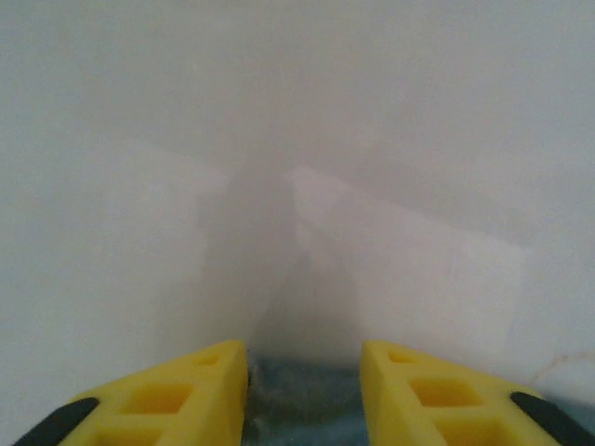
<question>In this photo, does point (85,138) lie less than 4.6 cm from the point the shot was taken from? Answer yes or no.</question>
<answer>No.</answer>
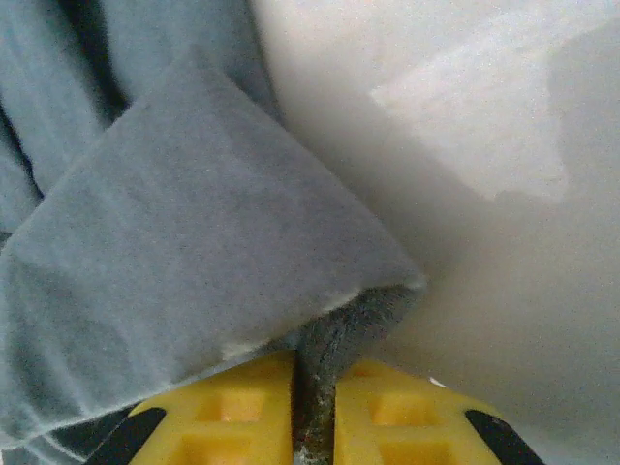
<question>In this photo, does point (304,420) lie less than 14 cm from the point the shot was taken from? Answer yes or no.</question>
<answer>Yes.</answer>
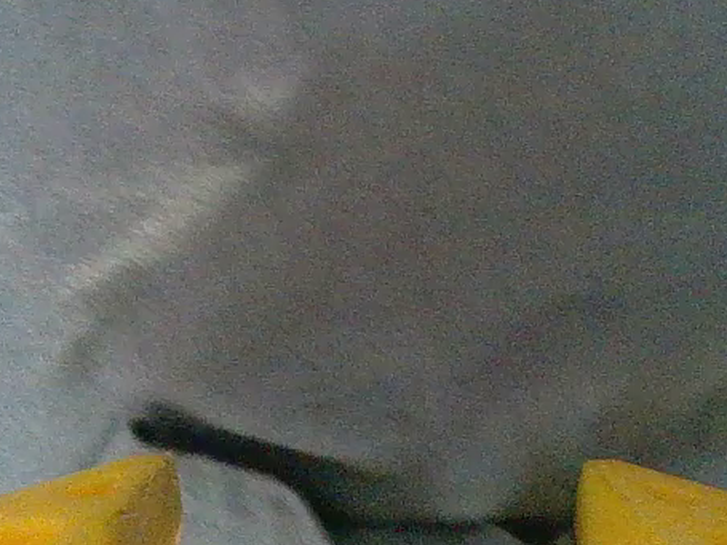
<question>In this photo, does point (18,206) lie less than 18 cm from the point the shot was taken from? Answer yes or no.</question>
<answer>Yes.</answer>
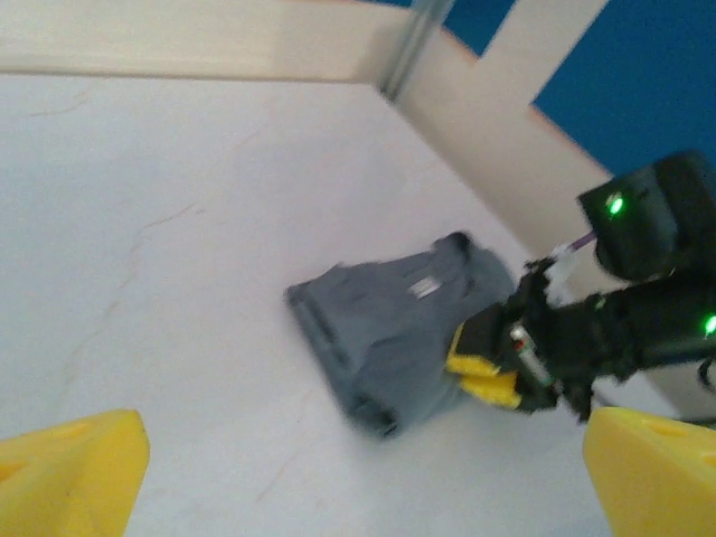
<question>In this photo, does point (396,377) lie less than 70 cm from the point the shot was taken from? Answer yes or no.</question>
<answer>Yes.</answer>
